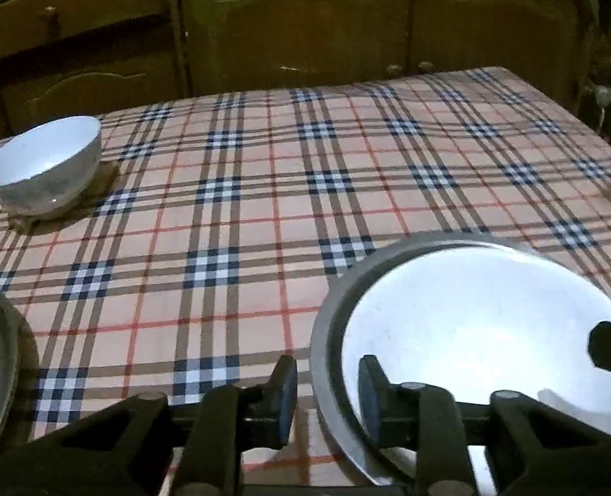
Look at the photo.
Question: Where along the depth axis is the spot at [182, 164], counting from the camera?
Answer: About 41.0 centimeters

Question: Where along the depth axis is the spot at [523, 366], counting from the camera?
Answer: About 19.4 centimeters

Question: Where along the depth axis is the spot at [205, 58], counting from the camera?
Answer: About 64.6 centimeters

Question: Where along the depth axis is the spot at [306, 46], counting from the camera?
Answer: About 64.6 centimeters

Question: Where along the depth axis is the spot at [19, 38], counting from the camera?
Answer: About 55.0 centimeters

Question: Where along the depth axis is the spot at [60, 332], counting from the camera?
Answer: About 25.7 centimeters

